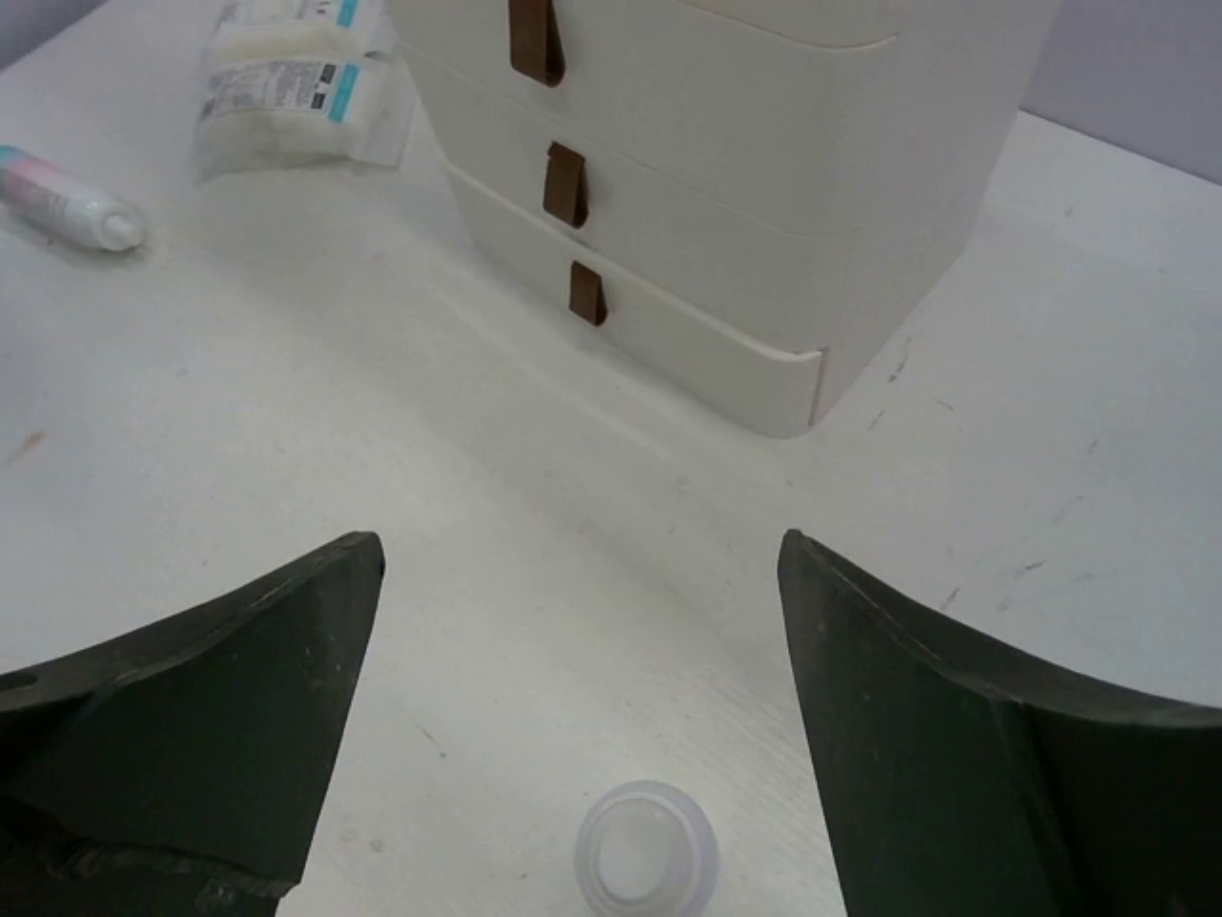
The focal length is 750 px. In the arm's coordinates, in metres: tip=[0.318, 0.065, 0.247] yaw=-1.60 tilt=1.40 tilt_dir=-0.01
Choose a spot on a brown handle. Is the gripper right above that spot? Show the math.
Brown handle: pixel (537, 56)
Where the gripper would land: (653, 745)
Gap right in the image ≈ -0.028 m
Gap up in the image ≈ 0.220 m
Image right, in the arm's axes = (cos(yaw), sin(yaw)) = (cos(-1.60), sin(-1.60)) = (-0.029, -1.000)
Image up, in the arm's axes = (-sin(yaw), cos(yaw)) = (1.000, -0.029)
Move = gap right × image right + gap up × image up = -0.028 × (-0.029, -1.000) + 0.220 × (1.000, -0.029) = (0.221, 0.022) m
Target = tip + move = (0.318, 0.065) + (0.221, 0.022) = (0.539, 0.087) m
Length of the move = √(0.221² + 0.022²) = 0.222 m
Lined up (within 0.02 m)? 0.222 ≥ 0.02, so no
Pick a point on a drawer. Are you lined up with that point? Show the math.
Drawer: pixel (778, 285)
Where the gripper would land: (653, 745)
Gap right in the image ≈ 0.062 m
Gap up in the image ≈ 0.159 m
Image right, in the arm's axes = (cos(yaw), sin(yaw)) = (cos(-1.60), sin(-1.60)) = (-0.029, -1.000)
Image up, in the arm's axes = (-sin(yaw), cos(yaw)) = (1.000, -0.029)
Move = gap right × image right + gap up × image up = 0.062 × (-0.029, -1.000) + 0.159 × (1.000, -0.029) = (0.157, -0.067) m
Target = tip + move = (0.318, 0.065) + (0.157, -0.067) = (0.475, -0.002) m
Length of the move = √(0.157² + (-0.067)²) = 0.171 m
Lined up (within 0.02 m)? 0.171 ≥ 0.02, so no
